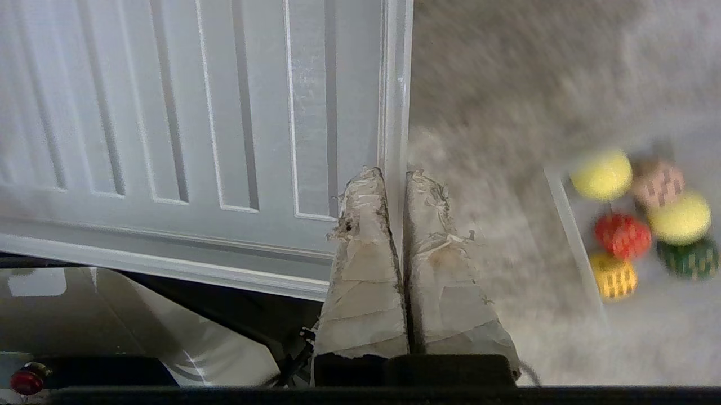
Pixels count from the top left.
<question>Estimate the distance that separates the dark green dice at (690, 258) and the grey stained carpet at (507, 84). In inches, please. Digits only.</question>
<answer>13.2</answer>
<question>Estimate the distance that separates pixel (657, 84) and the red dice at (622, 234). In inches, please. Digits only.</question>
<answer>7.3</answer>
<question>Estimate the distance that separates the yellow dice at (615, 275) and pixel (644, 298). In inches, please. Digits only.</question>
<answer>5.1</answer>
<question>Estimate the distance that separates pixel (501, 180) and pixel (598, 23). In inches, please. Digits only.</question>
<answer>8.2</answer>
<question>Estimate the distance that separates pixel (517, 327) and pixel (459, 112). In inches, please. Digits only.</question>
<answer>14.3</answer>
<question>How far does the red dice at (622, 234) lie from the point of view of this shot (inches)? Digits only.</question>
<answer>17.9</answer>
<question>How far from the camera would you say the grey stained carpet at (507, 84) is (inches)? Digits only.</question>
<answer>17.2</answer>
